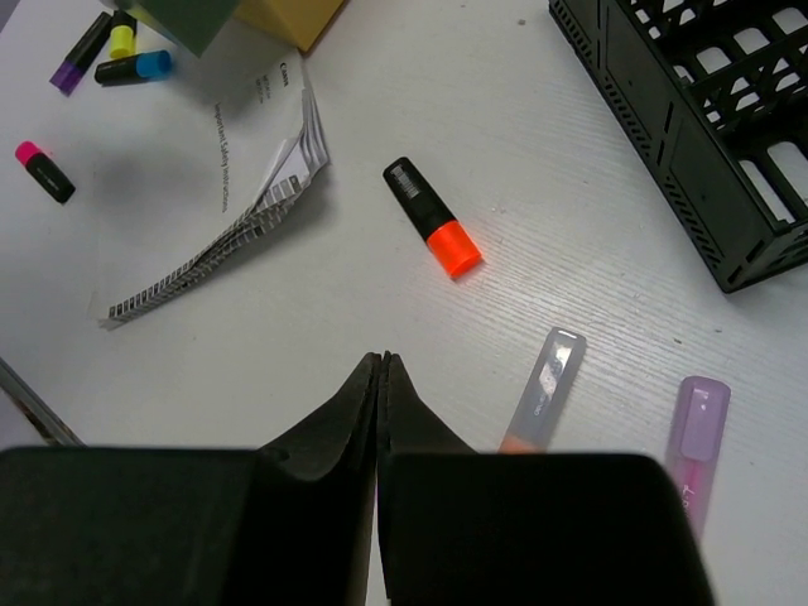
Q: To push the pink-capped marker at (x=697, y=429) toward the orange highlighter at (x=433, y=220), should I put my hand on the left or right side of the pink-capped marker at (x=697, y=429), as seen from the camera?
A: right
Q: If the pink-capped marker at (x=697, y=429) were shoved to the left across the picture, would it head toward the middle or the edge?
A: the middle
